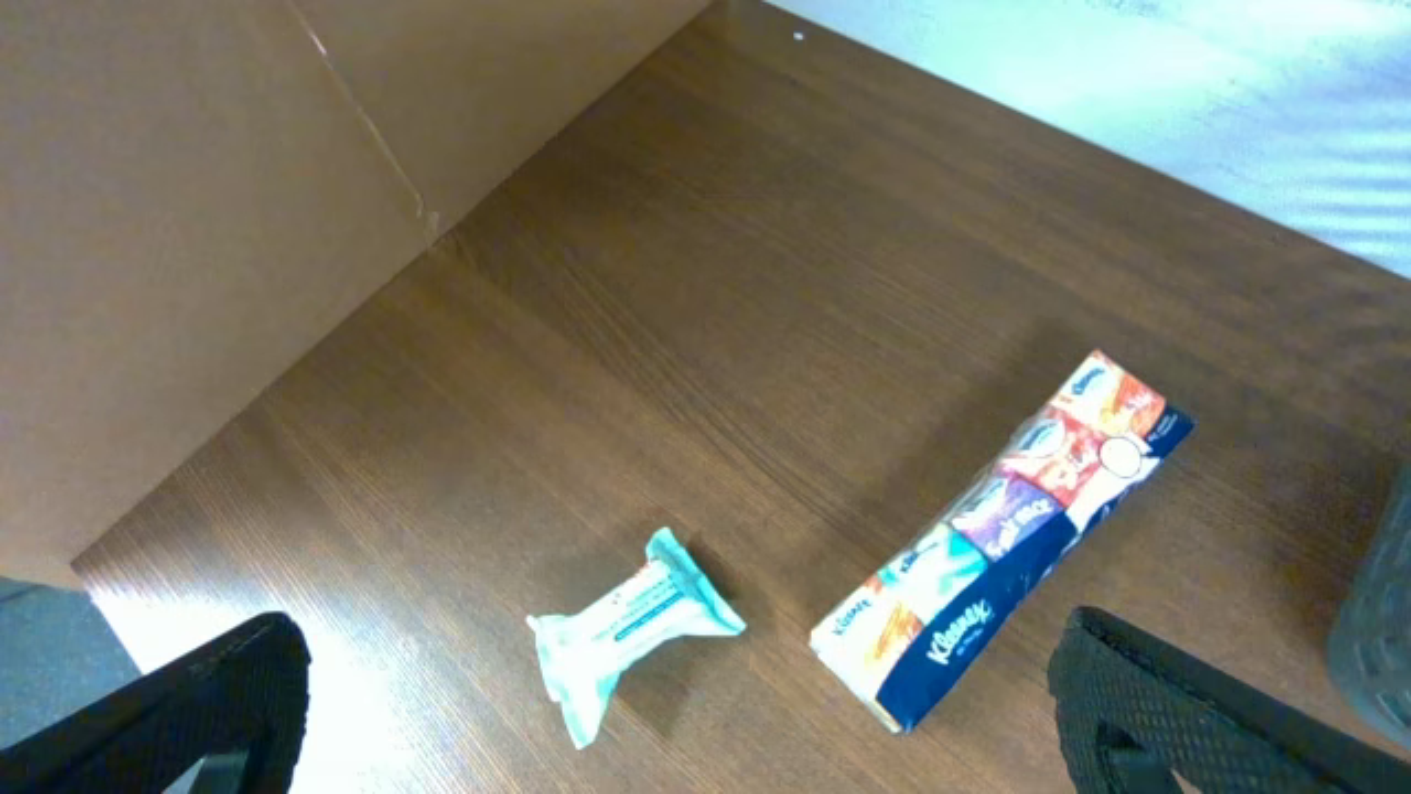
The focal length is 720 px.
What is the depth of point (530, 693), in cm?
46.8
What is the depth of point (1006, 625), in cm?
45.2
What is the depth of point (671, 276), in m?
0.606
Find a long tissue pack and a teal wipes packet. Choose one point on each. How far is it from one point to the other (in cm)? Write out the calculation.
Long tissue pack: at (909, 629), depth ≈ 40.3 cm
Teal wipes packet: at (664, 605), depth ≈ 43.7 cm
Offset in the image plane ≈ 14.0 cm
Depth offset = 43.7 - 40.3 = 3.4 cm
Distance = sqrt(offset in the image plane^2 + depth offset^2) = sqrt(14.0^2 + 3.4^2) = 14.4 cm
